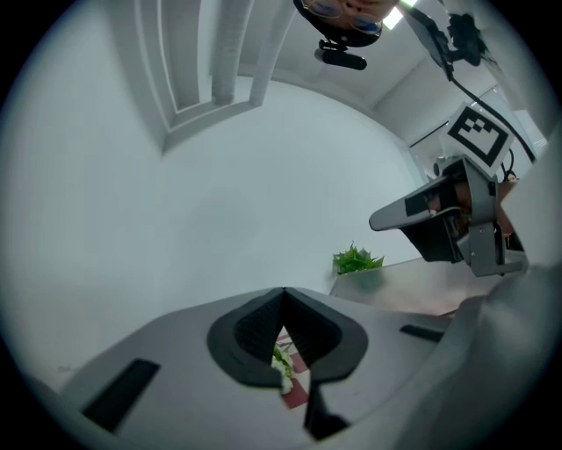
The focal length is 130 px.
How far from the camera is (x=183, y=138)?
1.582ft

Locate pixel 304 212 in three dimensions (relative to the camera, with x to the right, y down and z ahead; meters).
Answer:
(0.107, -0.057, 0.586)

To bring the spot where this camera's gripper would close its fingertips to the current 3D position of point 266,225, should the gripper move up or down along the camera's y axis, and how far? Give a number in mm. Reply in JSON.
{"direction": "up", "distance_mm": 51}

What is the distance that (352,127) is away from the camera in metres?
0.971

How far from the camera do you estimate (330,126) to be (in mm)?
849

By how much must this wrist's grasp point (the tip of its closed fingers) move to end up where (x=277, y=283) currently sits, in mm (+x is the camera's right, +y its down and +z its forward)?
(-21, 170, 370)

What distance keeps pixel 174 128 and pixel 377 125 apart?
2.175 m

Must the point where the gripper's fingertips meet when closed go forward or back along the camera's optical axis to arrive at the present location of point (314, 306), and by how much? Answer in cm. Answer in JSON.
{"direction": "back", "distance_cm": 3.4}

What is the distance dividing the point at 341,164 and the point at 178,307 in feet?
3.548

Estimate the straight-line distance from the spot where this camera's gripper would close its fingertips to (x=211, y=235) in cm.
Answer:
42.5

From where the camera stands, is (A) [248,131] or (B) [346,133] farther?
(B) [346,133]

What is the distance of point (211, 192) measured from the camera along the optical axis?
47.9 centimetres

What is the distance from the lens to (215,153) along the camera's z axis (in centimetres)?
51.9

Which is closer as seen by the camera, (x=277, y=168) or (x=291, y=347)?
(x=291, y=347)

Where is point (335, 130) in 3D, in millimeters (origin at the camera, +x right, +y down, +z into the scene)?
(419, -728, 849)

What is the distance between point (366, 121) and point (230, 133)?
5.273 feet

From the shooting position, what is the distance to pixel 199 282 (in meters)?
0.399

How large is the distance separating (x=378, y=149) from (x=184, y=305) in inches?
70.52

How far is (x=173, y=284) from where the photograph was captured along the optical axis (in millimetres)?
366

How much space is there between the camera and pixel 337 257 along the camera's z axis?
57.0cm

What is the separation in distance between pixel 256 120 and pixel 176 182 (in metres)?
0.544

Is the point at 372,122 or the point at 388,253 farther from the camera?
the point at 372,122

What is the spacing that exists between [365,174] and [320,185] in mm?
469

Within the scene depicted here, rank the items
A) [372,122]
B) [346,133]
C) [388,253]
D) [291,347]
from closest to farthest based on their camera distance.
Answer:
[291,347] < [388,253] < [346,133] < [372,122]

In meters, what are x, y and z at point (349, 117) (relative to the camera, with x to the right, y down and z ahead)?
(0.705, -1.096, 1.032)

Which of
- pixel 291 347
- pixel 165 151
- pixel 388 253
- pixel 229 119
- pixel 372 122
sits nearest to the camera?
pixel 291 347

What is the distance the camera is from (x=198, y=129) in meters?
0.516
